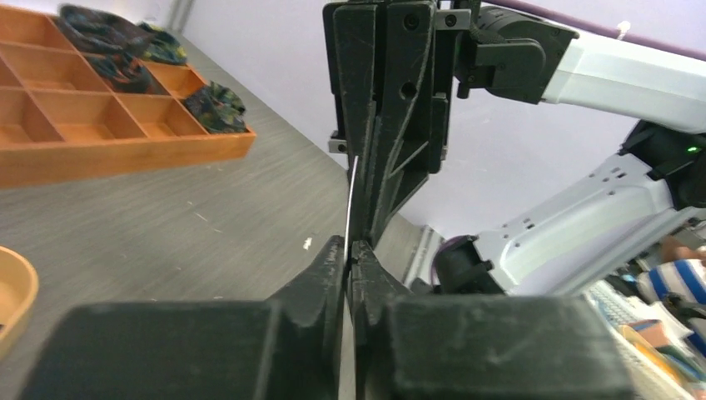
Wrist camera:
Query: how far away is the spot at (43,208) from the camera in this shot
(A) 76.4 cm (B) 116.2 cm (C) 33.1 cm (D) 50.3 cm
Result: C
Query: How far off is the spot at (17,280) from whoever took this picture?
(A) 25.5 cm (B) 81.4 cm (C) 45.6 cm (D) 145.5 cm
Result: A
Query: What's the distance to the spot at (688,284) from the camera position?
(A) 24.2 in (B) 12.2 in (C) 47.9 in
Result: C
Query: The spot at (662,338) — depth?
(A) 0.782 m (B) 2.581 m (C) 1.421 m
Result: A
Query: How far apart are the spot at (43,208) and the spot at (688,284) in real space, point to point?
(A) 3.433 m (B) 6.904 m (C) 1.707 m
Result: C
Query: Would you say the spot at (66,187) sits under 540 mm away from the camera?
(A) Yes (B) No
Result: A
